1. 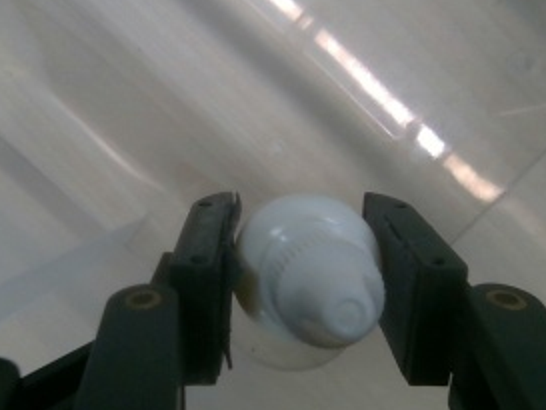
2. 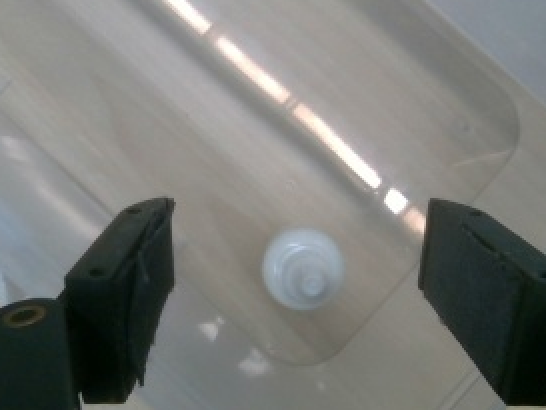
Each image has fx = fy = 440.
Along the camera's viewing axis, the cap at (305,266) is 218 millimeters out.
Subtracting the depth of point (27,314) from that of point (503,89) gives 155 millimeters.
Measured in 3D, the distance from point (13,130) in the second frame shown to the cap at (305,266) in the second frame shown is 163 millimeters.
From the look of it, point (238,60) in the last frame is 217 millimeters from the camera.
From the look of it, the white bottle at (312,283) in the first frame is 73 millimeters from the camera.
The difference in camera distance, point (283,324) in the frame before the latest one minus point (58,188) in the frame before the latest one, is -91 millimeters.
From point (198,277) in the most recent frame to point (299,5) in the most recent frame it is 146 millimeters.
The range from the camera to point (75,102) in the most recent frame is 215 millimeters.
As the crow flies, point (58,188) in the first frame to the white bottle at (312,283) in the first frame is 136 millimeters.
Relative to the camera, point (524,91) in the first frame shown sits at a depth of 159 millimeters.
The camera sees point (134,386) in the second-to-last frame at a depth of 51 millimeters.
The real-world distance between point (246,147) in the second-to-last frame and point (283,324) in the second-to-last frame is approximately 97 millimeters.
